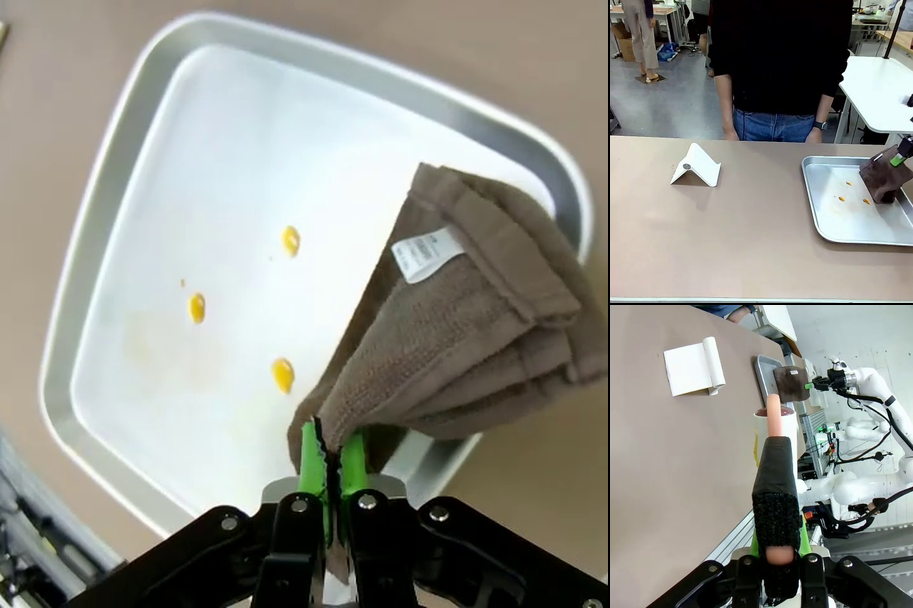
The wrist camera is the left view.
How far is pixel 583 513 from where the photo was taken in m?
0.22

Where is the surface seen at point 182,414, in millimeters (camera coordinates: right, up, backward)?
(-90, -81, -325)

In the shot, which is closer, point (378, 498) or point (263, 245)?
point (378, 498)

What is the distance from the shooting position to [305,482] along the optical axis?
0.11 metres

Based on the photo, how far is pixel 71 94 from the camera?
339mm

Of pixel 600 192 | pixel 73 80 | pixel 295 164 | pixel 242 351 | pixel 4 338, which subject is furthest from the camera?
pixel 4 338

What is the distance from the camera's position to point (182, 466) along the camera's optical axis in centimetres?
33.3

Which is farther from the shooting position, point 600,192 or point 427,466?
point 427,466

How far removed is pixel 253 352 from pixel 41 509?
0.68 m

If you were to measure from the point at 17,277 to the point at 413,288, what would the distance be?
0.41m

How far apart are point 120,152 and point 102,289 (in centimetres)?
10.6

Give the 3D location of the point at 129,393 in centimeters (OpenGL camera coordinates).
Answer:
(-13.7, -6.9, -34.3)

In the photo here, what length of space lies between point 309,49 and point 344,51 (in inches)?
0.91

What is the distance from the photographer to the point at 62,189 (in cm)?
35.3

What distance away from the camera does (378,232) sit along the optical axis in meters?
0.25

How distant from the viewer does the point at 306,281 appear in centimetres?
27.4

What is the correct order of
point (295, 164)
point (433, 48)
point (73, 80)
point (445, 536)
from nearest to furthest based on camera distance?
point (445, 536) → point (433, 48) → point (295, 164) → point (73, 80)

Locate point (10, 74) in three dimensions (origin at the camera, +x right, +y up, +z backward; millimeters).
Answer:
(-310, 244, -377)

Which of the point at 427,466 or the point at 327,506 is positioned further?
the point at 427,466

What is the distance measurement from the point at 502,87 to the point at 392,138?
0.227 feet

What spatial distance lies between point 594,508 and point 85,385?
38.9 cm

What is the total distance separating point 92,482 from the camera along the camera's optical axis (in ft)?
1.28

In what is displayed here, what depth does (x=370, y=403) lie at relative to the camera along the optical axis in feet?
0.40
